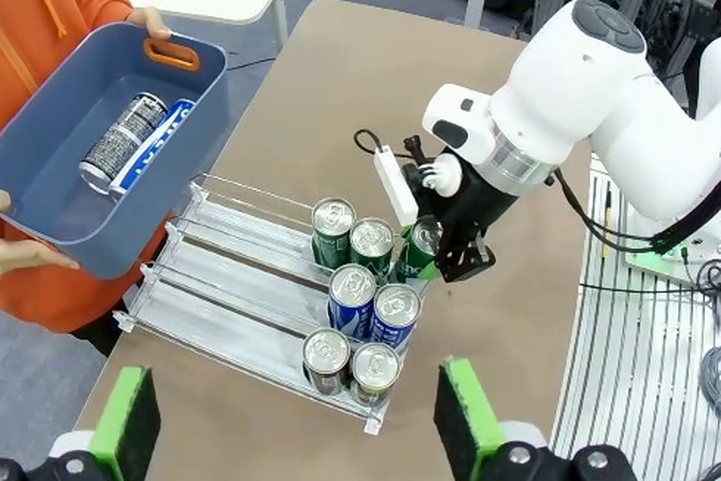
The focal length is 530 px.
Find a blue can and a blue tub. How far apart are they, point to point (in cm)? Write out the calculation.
Blue can: at (352, 284), depth ≈ 57.1 cm
Blue tub: at (105, 233), depth ≈ 48.2 cm
Gap across the image ≈ 25.0 cm
Depth gap = 57.1 - 48.2 = 8.9 cm
Straight-line distance = sqrt(gap across the image^2 + depth gap^2) = sqrt(25.0^2 + 8.9^2) = 26.5 cm
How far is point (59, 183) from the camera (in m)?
0.59
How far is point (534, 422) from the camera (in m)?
0.60
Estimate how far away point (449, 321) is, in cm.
68.6
